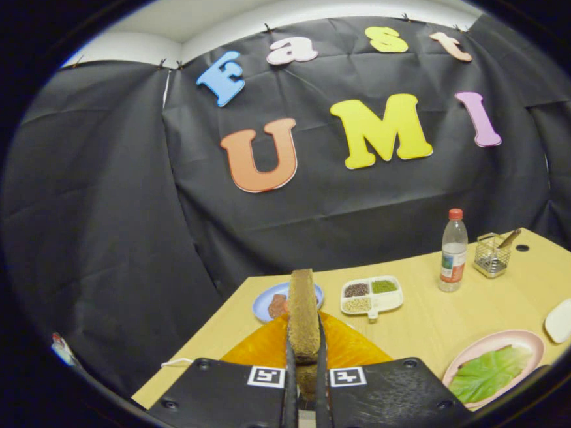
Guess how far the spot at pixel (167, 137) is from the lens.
That's 31.4in.

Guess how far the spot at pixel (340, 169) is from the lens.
That's 29.4in.

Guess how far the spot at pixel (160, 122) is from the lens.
That's 29.9in.

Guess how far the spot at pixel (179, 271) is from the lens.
That's 29.6in.

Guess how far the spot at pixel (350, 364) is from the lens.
That's 2.6in.

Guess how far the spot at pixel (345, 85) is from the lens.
That's 26.2in.

